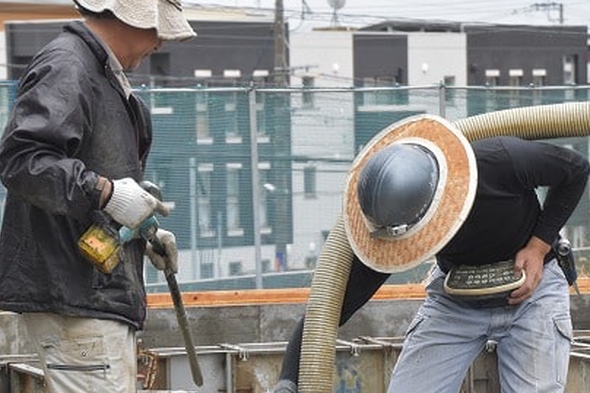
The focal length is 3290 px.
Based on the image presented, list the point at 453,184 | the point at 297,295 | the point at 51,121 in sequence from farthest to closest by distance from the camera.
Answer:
1. the point at 297,295
2. the point at 453,184
3. the point at 51,121

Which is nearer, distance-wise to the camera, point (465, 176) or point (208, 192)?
point (465, 176)

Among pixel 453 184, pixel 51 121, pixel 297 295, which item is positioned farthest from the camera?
pixel 297 295

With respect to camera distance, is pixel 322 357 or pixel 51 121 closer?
pixel 51 121

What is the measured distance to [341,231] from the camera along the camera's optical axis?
14323 millimetres

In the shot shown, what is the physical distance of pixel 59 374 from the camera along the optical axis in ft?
38.5

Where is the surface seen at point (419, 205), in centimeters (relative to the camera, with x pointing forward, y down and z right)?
(1322, 4, 50)

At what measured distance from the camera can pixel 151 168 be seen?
28902mm

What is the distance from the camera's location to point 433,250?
43.0 ft

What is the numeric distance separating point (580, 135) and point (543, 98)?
17.4m

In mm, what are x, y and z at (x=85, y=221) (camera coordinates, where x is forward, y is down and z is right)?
(11411, 86, -727)

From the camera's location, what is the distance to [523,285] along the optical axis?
14159 mm

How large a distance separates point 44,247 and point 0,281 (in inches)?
10.1

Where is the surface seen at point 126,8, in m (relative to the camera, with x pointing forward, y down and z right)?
(11.94, -0.68, -0.61)

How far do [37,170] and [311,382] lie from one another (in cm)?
287

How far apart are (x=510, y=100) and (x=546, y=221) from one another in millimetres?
17484

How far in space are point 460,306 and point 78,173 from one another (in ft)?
12.8

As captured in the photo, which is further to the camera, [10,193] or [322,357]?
[322,357]

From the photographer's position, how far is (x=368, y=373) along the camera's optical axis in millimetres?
20199

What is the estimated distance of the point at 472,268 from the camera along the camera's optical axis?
1442 centimetres

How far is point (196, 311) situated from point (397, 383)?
1079 cm

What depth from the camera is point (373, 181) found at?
13.3 metres

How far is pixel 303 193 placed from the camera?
97.9 feet
